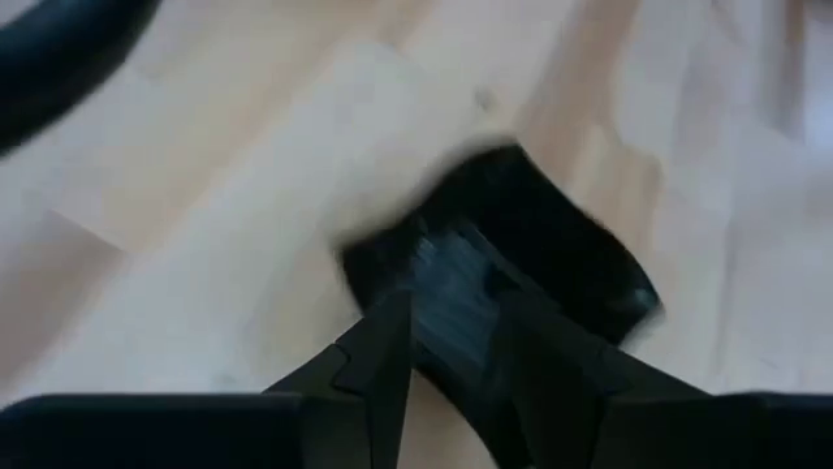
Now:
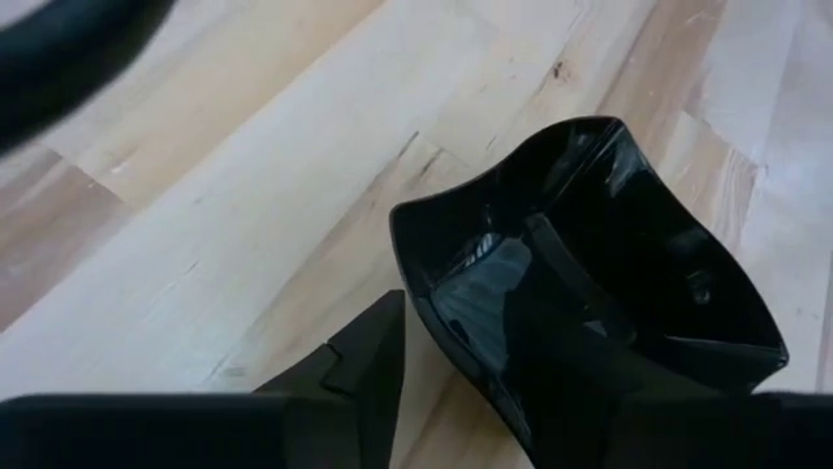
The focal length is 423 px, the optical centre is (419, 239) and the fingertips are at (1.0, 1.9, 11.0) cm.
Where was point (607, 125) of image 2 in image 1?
[511, 154]
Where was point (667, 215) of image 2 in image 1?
[569, 218]
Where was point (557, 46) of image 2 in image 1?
[484, 72]
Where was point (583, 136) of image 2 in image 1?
[493, 162]
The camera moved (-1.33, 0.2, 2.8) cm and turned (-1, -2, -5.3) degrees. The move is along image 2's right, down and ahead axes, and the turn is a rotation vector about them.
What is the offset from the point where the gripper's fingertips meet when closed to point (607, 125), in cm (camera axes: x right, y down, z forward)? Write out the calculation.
Match in image 1: (511, 154)
Lens distortion: small
Corrected for the turn = (511, 154) rotated by (1, 2, 5.3) degrees = (535, 155)
Shift in x = 535 - 607 = -72 px
Pixels from centre = 535 - 419 = 116 px
Depth = (focal length * move right - pixels from centre * move ahead) / shift = (423 * (-1.33) - 116 * 2.8) / (-72) = (-562.59 - 324.8) / (-72) = -887.39 / (-72) = 12.3 cm
Right of the camera = (x - centre x) * depth / focal length = (607 - 419) * 12.3 / 423 = 5.5 cm
Down from the camera = (y - centre y) * depth / focal length = (125 - 239) * 12.3 / 423 = -3.3 cm
Offset = (right, down, depth) - fingertips = (5.5, -3.3, 12.3) - (1.0, 1.9, 11.0) = (4.5, -5.2, 1.3) cm
Between the fingers? no
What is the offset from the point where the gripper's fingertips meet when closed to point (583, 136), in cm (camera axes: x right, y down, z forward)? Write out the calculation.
Match in image 1: (493, 162)
Lens distortion: small
Corrected for the turn = (493, 162) rotated by (1, 2, 5.3) degrees = (516, 162)
Shift in x = 516 - 583 = -67 px
Pixels from centre = 516 - 419 = 97 px
Depth = (focal length * move right - pixels from centre * move ahead) / shift = (423 * (-1.33) - 97 * 2.8) / (-67) = (-562.59 - 271.6) / (-67) = -834.19 / (-67) = 12.5 cm
Right of the camera = (x - centre x) * depth / focal length = (583 - 419) * 12.5 / 423 = 4.8 cm
Down from the camera = (y - centre y) * depth / focal length = (136 - 239) * 12.5 / 423 = -3.0 cm
Offset = (right, down, depth) - fingertips = (4.8, -3.0, 12.5) - (1.0, 1.9, 11.0) = (3.8, -4.9, 1.5) cm
Between the fingers? no
